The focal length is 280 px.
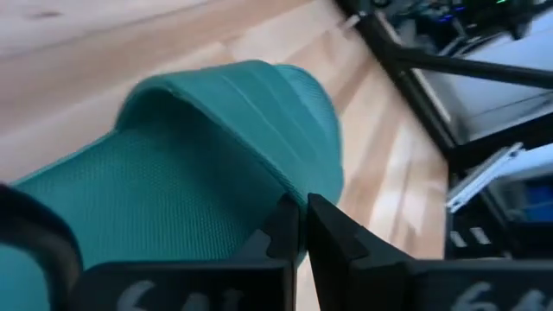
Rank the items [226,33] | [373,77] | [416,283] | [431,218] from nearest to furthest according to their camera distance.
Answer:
[416,283], [226,33], [431,218], [373,77]

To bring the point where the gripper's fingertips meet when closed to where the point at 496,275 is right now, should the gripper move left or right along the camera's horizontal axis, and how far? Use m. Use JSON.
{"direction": "right", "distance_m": 0.017}

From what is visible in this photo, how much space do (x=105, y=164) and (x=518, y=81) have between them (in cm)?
51.1

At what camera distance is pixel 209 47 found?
0.229 meters

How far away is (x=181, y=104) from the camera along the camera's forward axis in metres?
0.135

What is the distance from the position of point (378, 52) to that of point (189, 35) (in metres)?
0.354

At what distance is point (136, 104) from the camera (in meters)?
0.128

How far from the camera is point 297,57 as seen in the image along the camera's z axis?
1.023ft

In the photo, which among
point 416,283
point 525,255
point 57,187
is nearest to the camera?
point 416,283

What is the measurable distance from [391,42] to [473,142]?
0.738 feet

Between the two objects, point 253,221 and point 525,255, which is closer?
point 253,221

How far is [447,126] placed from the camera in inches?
20.23

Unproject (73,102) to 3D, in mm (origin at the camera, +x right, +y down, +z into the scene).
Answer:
(-110, -30, 148)

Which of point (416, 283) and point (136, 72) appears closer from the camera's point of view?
point (416, 283)

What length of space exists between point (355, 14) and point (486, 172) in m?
0.327

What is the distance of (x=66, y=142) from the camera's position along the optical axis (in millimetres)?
139

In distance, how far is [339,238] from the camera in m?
0.068

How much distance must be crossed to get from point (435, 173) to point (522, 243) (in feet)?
0.890

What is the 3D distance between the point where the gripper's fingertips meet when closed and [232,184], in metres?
0.040

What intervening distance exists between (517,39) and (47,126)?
5.412ft

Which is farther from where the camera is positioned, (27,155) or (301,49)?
(301,49)

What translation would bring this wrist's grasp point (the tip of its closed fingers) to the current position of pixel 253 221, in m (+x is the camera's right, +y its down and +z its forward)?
(-0.021, 0.010, 0.018)

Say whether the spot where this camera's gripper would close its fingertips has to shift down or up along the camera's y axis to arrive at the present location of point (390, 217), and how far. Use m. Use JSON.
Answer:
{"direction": "down", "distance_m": 0.047}

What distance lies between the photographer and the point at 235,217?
0.421 feet

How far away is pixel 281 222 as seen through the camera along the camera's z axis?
78 millimetres

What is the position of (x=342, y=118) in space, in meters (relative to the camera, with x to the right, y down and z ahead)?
(0.075, -0.046, 0.325)

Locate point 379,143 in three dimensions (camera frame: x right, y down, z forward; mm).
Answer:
(132, -19, 365)
